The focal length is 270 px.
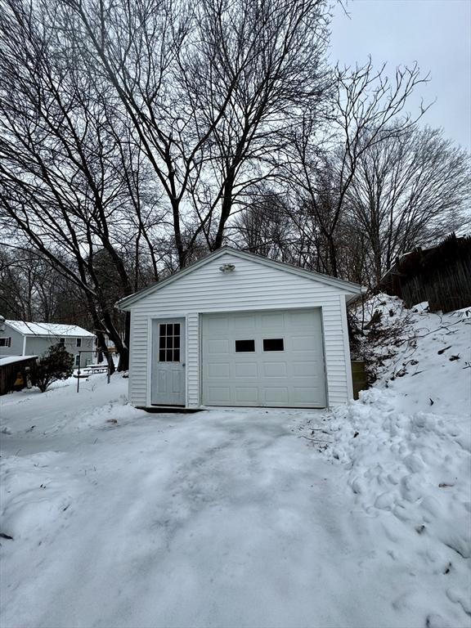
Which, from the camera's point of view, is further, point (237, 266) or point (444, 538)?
point (237, 266)

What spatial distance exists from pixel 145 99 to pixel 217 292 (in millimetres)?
8134

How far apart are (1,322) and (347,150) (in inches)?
464

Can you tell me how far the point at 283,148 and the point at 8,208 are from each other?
9.02m

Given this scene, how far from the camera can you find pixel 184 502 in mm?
2662

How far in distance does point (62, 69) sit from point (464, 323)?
11.9 metres

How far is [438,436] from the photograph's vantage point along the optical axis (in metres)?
2.62

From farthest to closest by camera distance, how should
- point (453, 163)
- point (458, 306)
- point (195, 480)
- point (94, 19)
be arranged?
point (453, 163)
point (94, 19)
point (458, 306)
point (195, 480)

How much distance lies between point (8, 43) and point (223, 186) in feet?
23.4

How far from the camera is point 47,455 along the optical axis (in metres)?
3.83

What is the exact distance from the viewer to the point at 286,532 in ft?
7.16

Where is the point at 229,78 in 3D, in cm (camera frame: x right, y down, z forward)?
(-21, -801, 922)

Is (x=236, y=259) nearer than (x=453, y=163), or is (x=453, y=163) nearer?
(x=236, y=259)

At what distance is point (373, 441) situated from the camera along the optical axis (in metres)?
3.21

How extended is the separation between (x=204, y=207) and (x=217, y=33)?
558 cm

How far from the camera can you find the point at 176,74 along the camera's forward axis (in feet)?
30.6

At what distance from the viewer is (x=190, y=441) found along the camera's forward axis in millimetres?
4164

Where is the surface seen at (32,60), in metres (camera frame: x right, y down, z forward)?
(-5.50, -6.85, 7.34)

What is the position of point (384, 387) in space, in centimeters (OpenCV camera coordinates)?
(280, 137, 509)

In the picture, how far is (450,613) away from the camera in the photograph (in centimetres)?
146

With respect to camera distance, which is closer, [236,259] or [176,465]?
[176,465]

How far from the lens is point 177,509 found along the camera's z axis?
255cm

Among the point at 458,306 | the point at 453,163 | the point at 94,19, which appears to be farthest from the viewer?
the point at 453,163
